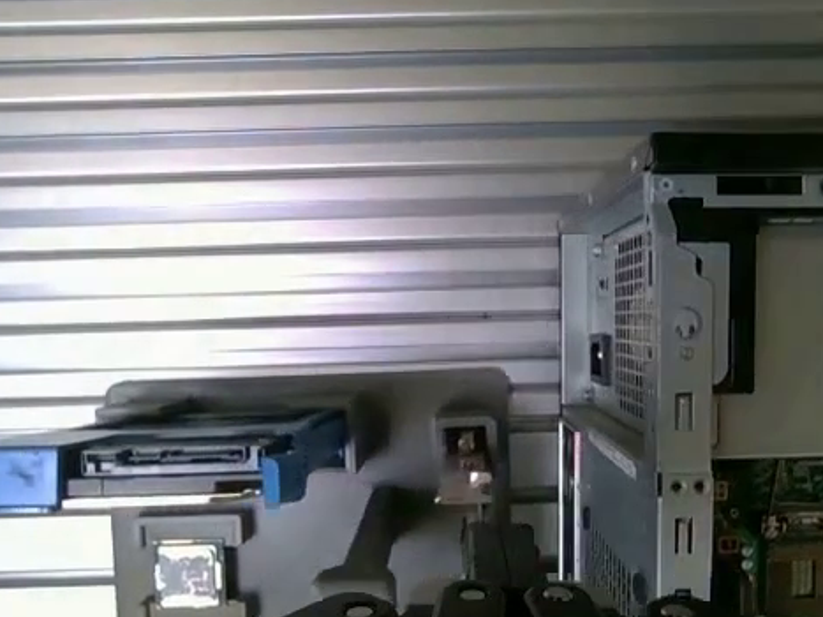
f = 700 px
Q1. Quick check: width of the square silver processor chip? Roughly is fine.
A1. 4 cm.

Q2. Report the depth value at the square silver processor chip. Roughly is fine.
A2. 36 cm.

